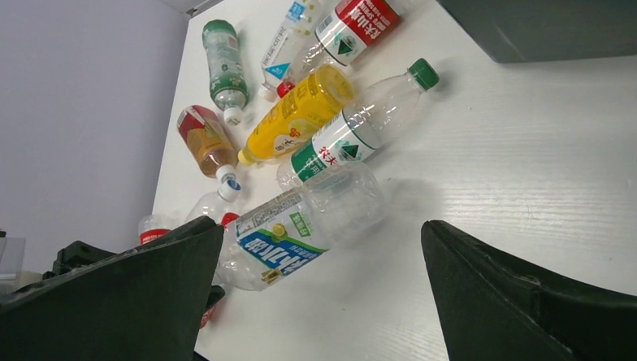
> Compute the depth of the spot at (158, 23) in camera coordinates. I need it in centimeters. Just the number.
85.2
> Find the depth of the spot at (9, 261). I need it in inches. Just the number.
9.0
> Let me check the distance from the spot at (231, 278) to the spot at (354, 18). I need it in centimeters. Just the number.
32.2
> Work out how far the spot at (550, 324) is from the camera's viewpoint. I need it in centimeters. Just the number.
6.4
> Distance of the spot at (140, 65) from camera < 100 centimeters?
yes
